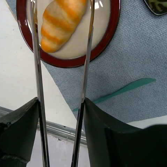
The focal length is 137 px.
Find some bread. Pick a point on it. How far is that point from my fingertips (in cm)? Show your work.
Where the fingertips would meet: at (61, 100), depth ~ 14.9 cm
Bread: at (60, 21), depth ~ 23.3 cm
Ahead = object depth - fingertip depth = 23.3 - 14.9 = 8.4 cm
Right of the fingertips ~ -0.6 cm
Down from the fingertips ~ -12.7 cm
Distance = sqrt(ahead**2 + right**2 + down**2) = sqrt(8.4**2 + (-0.6)**2 + (-12.7)**2) = 15.2 cm
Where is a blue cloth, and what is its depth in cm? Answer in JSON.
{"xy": [136, 52], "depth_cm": 24.3}
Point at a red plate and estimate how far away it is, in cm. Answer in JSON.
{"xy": [70, 63], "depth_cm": 28.6}
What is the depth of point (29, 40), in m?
0.299
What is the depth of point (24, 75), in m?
0.366
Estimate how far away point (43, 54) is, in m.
0.302
